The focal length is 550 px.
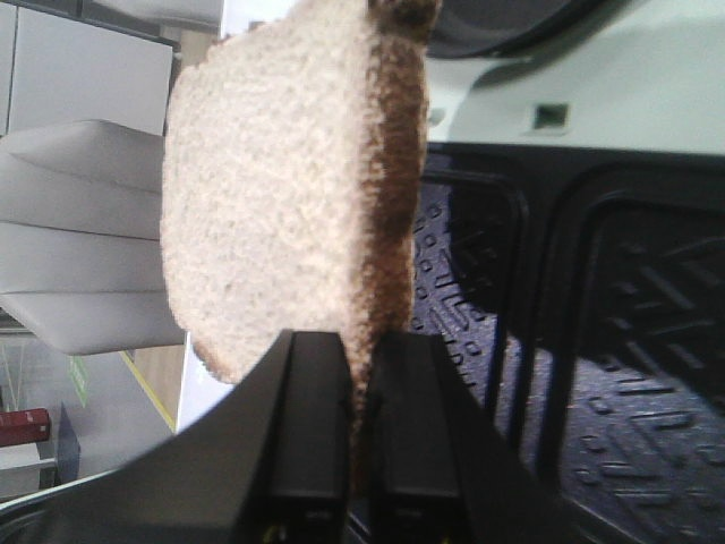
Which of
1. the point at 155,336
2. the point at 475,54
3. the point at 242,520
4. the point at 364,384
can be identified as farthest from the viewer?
the point at 155,336

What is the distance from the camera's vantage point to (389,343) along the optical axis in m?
0.11

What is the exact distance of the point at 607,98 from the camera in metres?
0.18

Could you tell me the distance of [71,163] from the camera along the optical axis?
3.751 ft

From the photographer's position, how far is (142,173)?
1.19m

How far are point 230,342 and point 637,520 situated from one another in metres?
0.13

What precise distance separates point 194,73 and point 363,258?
3.95 inches

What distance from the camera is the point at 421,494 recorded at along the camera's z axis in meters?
0.07

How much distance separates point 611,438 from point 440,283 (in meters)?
0.09

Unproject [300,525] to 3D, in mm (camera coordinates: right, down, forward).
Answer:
(-8, 37, 75)

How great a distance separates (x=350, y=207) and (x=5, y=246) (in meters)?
1.31

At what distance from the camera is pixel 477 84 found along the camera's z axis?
0.746 feet

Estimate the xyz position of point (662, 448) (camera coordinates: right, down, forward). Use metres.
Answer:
(0.089, 0.060, 0.167)

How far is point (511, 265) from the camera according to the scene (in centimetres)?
20.8

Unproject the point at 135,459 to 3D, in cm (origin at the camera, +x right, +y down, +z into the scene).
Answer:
(-2.9, 2.7, 7.2)

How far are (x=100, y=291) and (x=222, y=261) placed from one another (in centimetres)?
121.3

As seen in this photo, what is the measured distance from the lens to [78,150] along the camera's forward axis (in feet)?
3.68

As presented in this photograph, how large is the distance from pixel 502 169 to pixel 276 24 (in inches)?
4.32

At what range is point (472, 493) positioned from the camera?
0.07m

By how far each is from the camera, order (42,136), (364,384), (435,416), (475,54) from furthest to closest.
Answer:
(42,136), (475,54), (364,384), (435,416)

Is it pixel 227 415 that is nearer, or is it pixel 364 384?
pixel 227 415

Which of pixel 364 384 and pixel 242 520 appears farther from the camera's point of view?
pixel 364 384

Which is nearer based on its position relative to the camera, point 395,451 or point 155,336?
point 395,451
